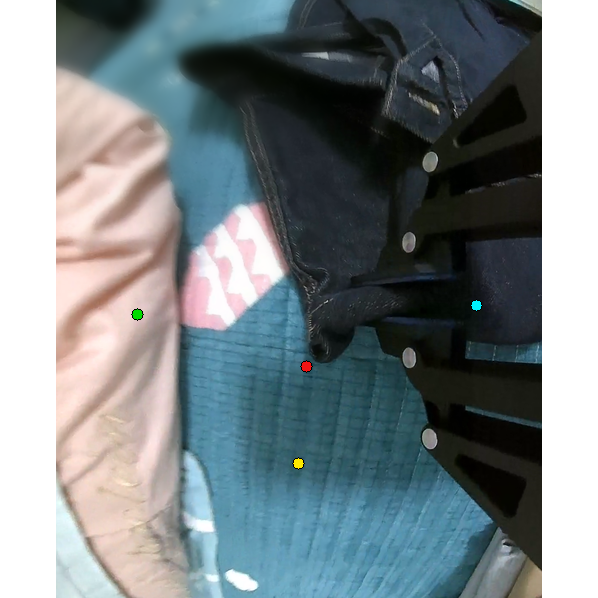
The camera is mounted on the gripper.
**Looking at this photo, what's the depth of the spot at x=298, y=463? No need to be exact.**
Maybe 14cm.

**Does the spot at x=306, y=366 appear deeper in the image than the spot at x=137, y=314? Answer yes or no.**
Yes.

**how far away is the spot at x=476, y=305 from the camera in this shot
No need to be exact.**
Close to 10cm.

